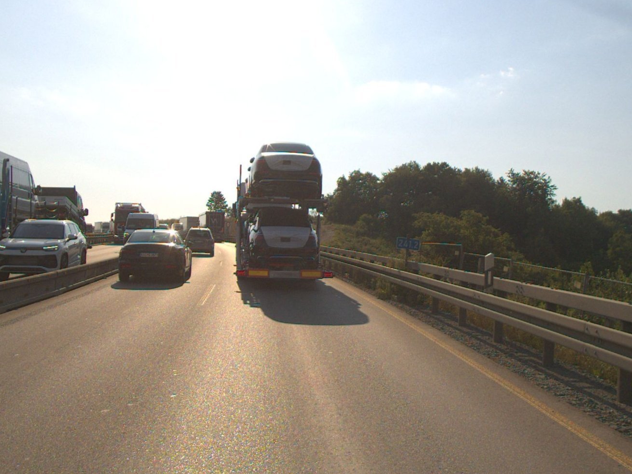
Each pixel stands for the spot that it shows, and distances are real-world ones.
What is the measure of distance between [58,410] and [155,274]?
14553mm

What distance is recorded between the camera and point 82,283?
778 inches

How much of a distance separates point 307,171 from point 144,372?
11.8 m

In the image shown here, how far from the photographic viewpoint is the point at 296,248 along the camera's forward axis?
64.3 feet

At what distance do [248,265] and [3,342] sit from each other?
10941mm

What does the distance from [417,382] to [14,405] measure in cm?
387

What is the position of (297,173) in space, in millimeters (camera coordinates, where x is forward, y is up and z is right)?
(19739, 1545, -476)

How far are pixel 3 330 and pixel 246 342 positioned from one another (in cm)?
375

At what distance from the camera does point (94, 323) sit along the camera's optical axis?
12386 mm

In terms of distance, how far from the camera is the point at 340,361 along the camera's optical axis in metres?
9.19

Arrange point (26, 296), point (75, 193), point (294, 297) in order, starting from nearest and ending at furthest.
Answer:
point (26, 296) < point (294, 297) < point (75, 193)

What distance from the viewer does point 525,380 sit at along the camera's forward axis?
8.30 metres

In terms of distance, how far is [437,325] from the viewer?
43.0 feet

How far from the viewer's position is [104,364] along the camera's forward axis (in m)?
8.70

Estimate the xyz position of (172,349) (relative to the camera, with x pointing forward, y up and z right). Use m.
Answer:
(9.96, -1.37, -1.83)

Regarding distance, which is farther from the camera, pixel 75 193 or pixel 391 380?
pixel 75 193

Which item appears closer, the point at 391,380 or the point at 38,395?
the point at 38,395

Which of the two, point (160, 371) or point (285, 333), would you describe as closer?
point (160, 371)

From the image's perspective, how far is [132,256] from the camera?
2073cm

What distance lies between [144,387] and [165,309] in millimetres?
7439

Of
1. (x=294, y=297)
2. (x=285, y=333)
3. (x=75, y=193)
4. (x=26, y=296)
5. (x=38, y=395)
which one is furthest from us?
(x=75, y=193)

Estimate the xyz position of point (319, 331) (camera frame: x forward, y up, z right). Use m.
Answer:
(11.86, -1.37, 0.05)

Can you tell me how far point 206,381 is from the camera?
25.5ft
